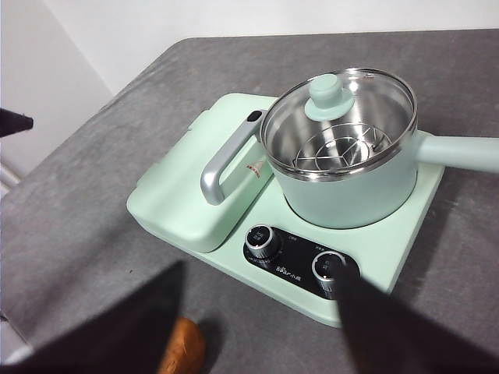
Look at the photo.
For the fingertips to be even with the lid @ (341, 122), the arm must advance 0.251 m.
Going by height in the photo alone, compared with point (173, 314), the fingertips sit higher.
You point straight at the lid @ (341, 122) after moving 0.087 m to the right and 0.003 m up.
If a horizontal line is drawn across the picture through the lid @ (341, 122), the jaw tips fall below it.
